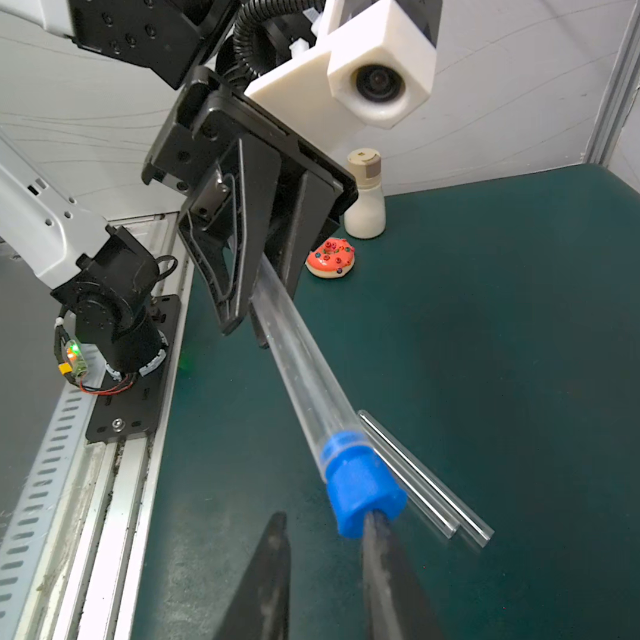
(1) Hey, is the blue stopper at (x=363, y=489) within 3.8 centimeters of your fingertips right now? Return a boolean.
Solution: True
